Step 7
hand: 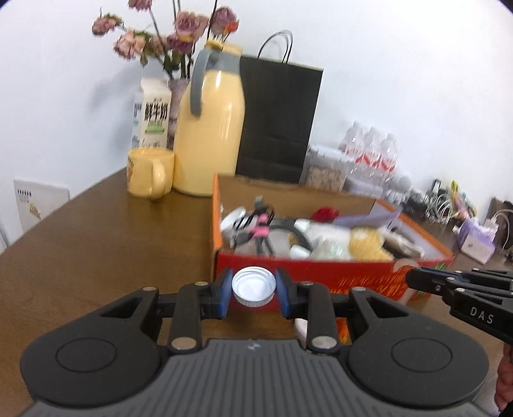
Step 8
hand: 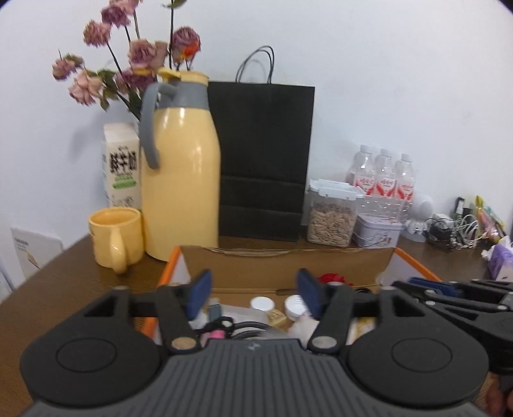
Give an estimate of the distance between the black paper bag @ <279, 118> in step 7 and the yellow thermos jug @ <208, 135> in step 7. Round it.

8 in.

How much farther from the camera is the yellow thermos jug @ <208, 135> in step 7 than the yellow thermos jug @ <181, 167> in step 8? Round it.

4 in.

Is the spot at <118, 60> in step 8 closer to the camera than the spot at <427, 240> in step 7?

No.

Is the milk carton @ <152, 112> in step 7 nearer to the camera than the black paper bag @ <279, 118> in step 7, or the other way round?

The milk carton.

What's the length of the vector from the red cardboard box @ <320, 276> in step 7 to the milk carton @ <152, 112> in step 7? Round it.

19 in.

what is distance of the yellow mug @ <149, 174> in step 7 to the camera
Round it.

16 in.

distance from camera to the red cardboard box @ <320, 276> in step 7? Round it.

8 in.

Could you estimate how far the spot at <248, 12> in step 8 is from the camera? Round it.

19 in.

